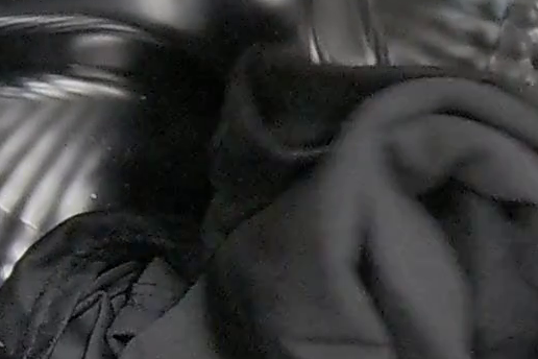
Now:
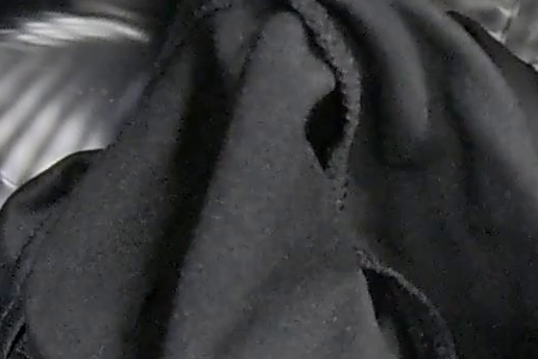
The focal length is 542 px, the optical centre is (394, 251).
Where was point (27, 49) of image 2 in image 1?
[37, 100]
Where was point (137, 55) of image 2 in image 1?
[138, 112]
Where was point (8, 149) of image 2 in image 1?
[14, 185]
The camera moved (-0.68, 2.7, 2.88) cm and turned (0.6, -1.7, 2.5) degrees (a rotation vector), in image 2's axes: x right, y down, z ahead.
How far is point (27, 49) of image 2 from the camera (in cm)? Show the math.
Match in image 1: (37, 100)
Lens distortion: too large to triangulate
Depth ≈ 20.4 cm
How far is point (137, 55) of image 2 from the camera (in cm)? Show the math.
Match in image 1: (138, 112)
Lens distortion: too large to triangulate
Depth ≈ 21.5 cm
